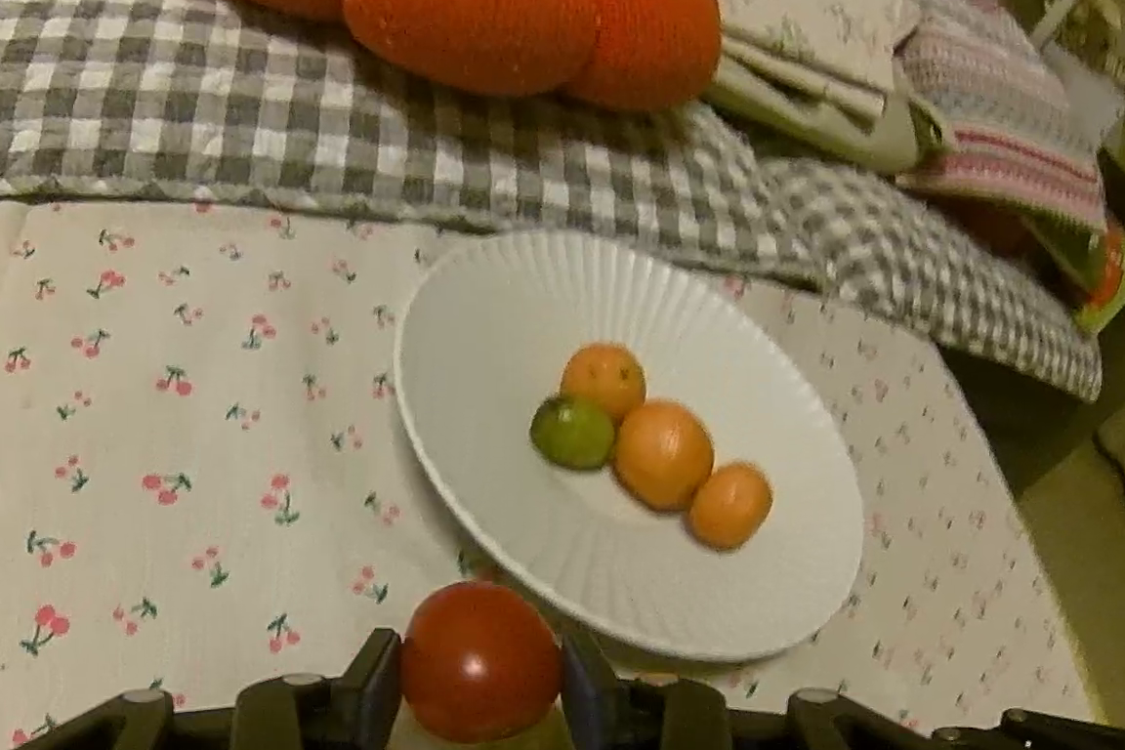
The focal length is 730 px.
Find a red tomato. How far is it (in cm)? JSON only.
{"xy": [480, 662], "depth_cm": 14.0}
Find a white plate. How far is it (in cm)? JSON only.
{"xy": [493, 367], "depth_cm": 29.2}
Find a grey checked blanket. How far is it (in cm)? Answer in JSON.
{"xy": [5, 84], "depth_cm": 25.5}
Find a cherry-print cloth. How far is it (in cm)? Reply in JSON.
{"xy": [54, 455], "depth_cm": 22.5}
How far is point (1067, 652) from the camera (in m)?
0.350
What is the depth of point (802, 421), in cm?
32.4
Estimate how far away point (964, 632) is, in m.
0.333
